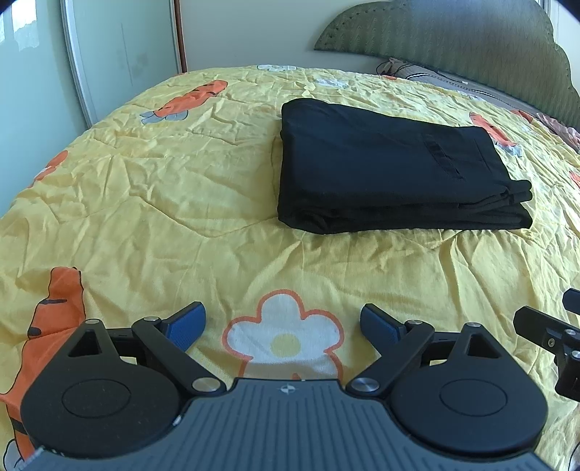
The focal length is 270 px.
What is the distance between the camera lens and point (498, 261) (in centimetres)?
18.3

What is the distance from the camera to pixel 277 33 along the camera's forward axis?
1.10 meters

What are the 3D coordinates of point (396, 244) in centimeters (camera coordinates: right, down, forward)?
(8.3, 0.1, 19.3)

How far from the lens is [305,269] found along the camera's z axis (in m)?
0.18

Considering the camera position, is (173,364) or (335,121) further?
(335,121)

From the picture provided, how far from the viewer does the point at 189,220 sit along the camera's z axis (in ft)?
0.68

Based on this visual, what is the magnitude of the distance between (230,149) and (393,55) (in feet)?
4.38

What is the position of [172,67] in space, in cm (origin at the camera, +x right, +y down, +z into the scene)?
(-62.2, -95.7, 115.1)

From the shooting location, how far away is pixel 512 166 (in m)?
0.31

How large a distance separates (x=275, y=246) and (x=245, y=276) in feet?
0.10

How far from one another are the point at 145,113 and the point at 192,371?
1.511 feet

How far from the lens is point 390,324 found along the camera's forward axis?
0.11m

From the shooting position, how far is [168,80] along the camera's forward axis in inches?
22.51

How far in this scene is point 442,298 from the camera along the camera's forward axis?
0.520 ft

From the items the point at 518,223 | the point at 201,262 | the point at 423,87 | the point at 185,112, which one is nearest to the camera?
the point at 201,262

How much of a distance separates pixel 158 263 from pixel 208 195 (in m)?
0.08

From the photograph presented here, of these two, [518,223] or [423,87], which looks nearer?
[518,223]

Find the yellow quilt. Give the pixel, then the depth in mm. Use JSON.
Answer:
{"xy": [174, 202], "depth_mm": 222}
